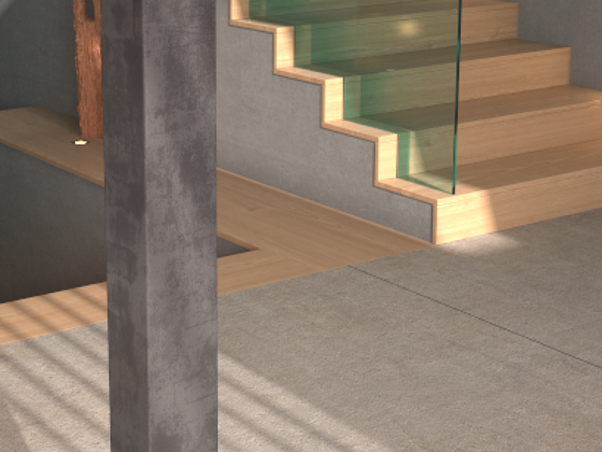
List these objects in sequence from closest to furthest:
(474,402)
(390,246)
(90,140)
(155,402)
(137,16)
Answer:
(137,16) < (155,402) < (474,402) < (390,246) < (90,140)

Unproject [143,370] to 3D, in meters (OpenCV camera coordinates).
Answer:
(-0.23, 0.21, 1.94)

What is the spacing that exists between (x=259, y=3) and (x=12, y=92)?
2473 millimetres

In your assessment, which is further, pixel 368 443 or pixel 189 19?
pixel 368 443

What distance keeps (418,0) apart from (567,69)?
145cm

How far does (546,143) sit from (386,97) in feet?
2.88

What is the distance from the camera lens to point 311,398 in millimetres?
3541

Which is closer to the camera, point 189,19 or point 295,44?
point 189,19

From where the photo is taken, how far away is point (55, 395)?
3.50 m

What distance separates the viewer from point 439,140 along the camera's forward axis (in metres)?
4.89

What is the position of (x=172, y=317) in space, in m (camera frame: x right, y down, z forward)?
(-0.19, 0.13, 1.93)

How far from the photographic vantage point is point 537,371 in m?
3.76

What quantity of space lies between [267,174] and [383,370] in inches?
80.1

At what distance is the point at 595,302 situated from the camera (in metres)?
4.32

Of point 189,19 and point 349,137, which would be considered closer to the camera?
point 189,19

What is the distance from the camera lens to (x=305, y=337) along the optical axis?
3.96 metres

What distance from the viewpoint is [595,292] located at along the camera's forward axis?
4415mm

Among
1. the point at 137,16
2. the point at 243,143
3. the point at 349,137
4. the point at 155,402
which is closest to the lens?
the point at 137,16

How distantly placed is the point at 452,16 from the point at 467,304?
109cm

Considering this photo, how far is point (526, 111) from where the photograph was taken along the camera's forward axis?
5.51 m

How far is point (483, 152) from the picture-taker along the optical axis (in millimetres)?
5377

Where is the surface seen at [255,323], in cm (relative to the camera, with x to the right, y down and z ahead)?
(-14, 30, 406)

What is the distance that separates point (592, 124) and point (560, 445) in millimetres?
2674
